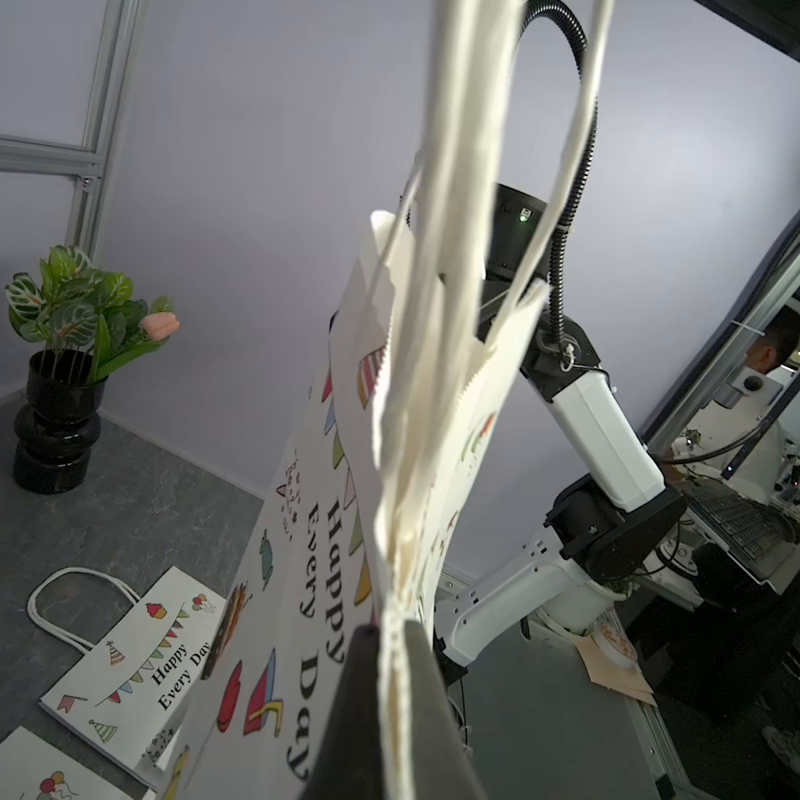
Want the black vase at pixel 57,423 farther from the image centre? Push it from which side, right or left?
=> right
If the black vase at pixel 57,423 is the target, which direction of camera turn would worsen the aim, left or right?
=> right
